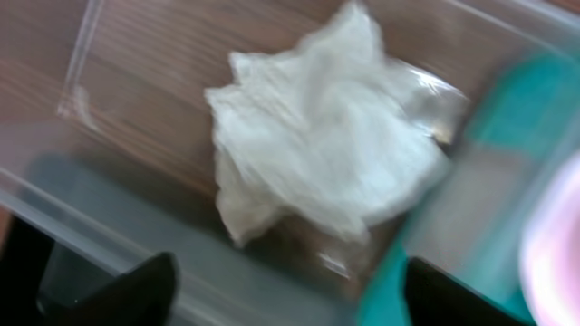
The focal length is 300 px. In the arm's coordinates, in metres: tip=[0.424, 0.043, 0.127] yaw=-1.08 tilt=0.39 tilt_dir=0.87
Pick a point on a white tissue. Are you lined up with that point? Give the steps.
White tissue: pixel (324, 158)
Where the gripper would land: (312, 202)
Gap right in the image ≈ 0.007 m
Gap up in the image ≈ 0.029 m
Image right, in the arm's axes = (cos(yaw), sin(yaw)) = (cos(-1.08), sin(-1.08)) = (0.471, -0.882)
Image up, in the arm's axes = (-sin(yaw), cos(yaw)) = (0.882, 0.471)
Move = gap right · image right + gap up · image up = 0.007 · (0.471, -0.882) + 0.029 · (0.882, 0.471) = (0.029, 0.007) m
New position = tip + move = (0.424, 0.043) + (0.029, 0.007) = (0.453, 0.050) m
Length of the move = √(0.029² + 0.007²) = 0.030 m
Lined up (within 0.02 m)? 0.030 ≥ 0.02, so no
